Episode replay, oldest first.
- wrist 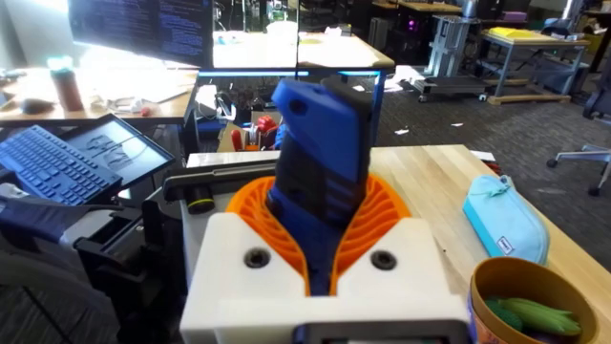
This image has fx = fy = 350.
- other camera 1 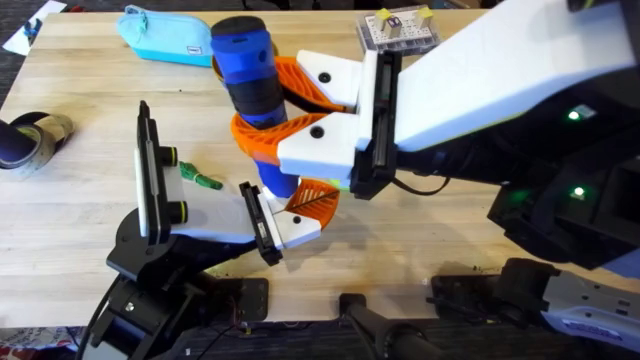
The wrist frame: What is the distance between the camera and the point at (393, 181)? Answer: Looks like 91.6 centimeters.
